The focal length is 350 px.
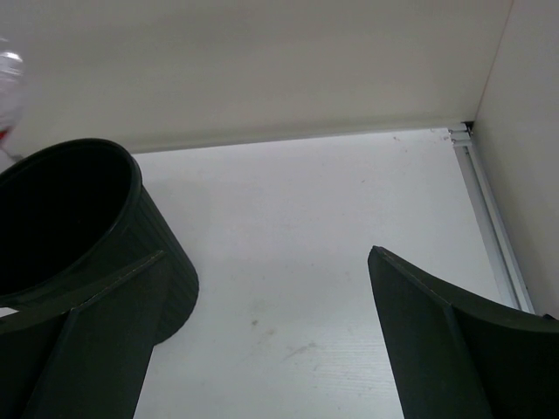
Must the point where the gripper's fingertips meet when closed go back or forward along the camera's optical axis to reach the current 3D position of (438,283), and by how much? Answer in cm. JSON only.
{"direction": "back", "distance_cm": 4.9}

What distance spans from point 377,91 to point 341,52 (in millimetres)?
117

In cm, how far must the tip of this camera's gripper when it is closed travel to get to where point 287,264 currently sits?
46.3

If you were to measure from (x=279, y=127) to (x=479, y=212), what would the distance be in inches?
17.83

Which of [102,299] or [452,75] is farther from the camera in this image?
[452,75]

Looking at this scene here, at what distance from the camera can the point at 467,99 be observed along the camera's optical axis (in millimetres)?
707

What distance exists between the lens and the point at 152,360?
546mm

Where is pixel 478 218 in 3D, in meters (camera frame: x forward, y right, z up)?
(0.603, 0.347, -0.012)

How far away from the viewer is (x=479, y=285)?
0.524 m

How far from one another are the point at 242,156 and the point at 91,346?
72.8 centimetres

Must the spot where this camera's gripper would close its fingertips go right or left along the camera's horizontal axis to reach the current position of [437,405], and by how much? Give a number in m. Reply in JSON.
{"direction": "right", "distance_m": 0.045}

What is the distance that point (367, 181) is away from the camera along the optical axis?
2.256 feet

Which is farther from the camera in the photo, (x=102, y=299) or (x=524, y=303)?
(x=524, y=303)

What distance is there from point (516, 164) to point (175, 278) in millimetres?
596

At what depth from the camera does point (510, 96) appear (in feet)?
1.937

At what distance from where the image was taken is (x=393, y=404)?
1.480ft

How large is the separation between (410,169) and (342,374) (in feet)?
1.340

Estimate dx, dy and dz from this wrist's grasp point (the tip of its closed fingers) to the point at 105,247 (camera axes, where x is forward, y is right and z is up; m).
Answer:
(0.218, -0.183, -0.019)

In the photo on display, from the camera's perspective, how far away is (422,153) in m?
0.707

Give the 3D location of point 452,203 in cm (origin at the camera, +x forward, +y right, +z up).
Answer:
(62.1, 30.9, 1.5)

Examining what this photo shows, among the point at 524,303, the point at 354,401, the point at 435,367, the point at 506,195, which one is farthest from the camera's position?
the point at 506,195

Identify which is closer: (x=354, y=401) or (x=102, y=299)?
(x=102, y=299)

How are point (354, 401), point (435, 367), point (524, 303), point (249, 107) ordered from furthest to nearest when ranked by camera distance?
point (249, 107) > point (524, 303) > point (354, 401) > point (435, 367)

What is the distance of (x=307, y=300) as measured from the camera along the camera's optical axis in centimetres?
55.9

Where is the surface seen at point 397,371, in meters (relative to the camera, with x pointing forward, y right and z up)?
(0.117, 0.040, -0.054)

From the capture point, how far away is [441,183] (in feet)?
2.139

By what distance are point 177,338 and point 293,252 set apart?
0.789 ft
